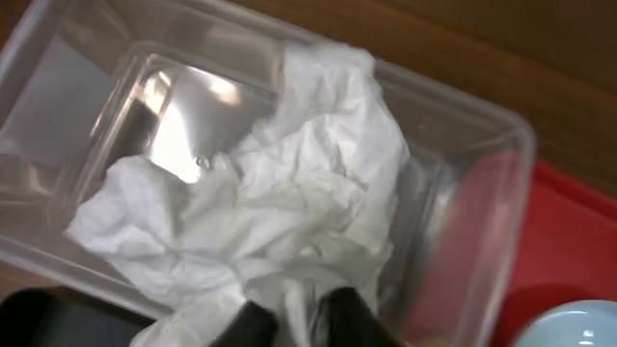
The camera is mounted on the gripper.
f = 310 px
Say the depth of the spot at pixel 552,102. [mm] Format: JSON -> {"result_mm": 315}
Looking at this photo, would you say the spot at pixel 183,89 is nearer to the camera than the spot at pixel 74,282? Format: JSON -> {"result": false}
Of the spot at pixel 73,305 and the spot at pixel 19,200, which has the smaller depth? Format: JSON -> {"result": "spot at pixel 19,200"}
